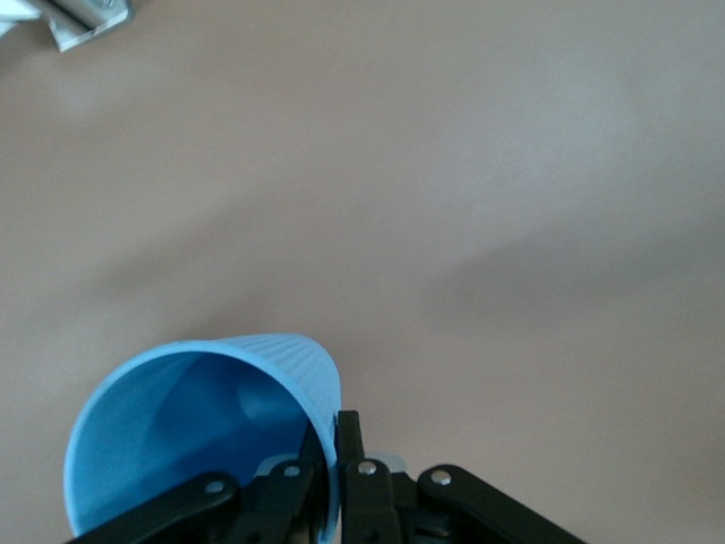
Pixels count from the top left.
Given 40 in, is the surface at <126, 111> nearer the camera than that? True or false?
True
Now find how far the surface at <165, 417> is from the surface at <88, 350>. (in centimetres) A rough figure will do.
37 cm
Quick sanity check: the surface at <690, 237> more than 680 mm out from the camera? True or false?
False
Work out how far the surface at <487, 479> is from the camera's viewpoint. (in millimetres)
432 mm
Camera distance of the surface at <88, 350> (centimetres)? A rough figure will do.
46 cm
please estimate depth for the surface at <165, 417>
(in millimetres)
172 mm
